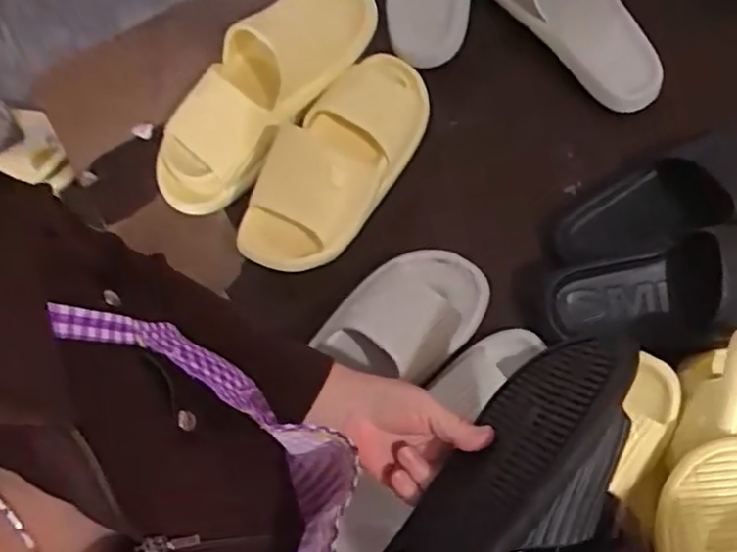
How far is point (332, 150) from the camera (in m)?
0.619
